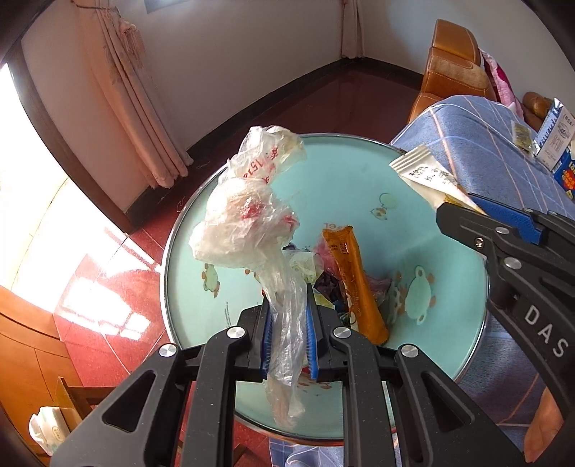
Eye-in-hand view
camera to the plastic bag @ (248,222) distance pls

10.7 centimeters

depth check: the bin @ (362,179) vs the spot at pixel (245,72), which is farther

The spot at pixel (245,72)

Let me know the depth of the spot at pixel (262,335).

7.8 centimeters

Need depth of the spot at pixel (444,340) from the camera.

12.0 centimeters

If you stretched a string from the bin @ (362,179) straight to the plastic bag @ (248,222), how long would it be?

14.1 centimeters

